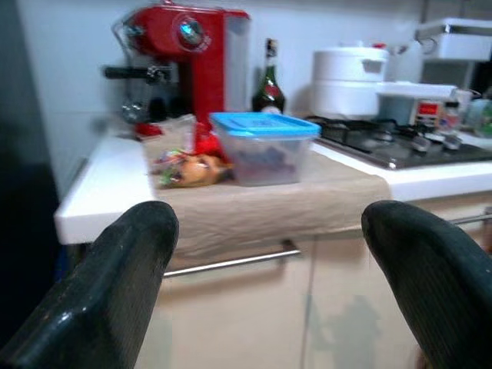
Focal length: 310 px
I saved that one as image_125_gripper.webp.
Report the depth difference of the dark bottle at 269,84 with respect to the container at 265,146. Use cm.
Approx. 44.8 centimeters
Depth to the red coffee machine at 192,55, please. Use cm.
Approx. 65.4 centimeters
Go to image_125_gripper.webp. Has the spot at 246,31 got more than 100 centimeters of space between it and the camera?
Nope
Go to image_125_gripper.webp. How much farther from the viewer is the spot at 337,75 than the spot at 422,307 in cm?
Approx. 70.9 centimeters
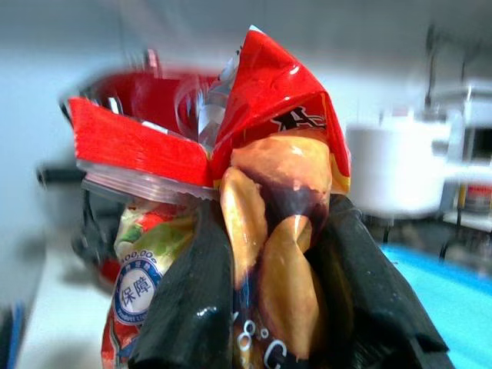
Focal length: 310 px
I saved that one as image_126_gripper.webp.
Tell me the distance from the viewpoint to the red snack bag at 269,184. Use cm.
Approx. 7.0 centimeters
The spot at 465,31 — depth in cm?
Approx. 93.4 centimeters
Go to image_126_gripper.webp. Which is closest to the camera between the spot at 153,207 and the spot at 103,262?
The spot at 153,207
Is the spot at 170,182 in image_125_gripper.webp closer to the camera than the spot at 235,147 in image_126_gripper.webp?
Nope
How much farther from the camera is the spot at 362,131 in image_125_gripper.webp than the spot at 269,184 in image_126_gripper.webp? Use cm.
71.0 centimeters
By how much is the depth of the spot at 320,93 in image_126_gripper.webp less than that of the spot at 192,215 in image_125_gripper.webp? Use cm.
30.2 centimeters
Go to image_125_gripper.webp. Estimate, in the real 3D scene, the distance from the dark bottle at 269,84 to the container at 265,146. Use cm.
Approx. 50.2 centimeters
